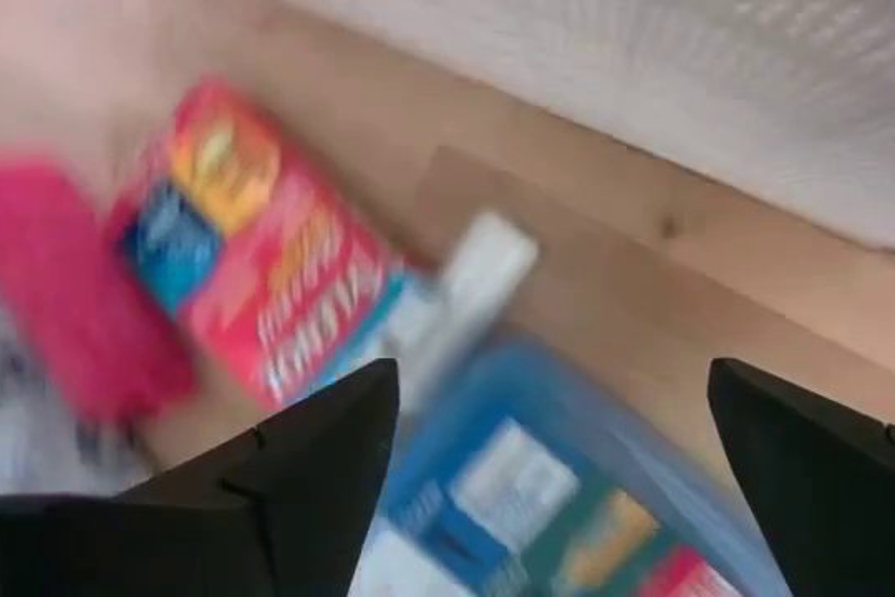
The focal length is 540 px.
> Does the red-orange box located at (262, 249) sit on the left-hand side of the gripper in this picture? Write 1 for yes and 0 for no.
1
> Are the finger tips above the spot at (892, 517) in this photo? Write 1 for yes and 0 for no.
1.
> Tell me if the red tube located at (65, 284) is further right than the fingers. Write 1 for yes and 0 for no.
0
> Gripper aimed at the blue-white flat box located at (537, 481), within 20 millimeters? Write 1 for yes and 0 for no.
0
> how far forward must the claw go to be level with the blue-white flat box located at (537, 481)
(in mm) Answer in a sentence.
Along where the gripper points, the separation between its tips and the blue-white flat box located at (537, 481) is 46 millimeters.
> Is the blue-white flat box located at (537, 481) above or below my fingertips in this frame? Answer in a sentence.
In the frame, the blue-white flat box located at (537, 481) is below the fingertips.
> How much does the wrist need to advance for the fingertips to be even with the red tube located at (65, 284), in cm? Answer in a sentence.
Moving straight along its axis, the tool tip reaches the level of the red tube located at (65, 284) after 9.2 centimeters.
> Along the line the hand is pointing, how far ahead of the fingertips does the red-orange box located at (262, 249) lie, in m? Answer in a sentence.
Only counting the approach direction, the red-orange box located at (262, 249) is forward of the fingertip plane by 0.093 meters.
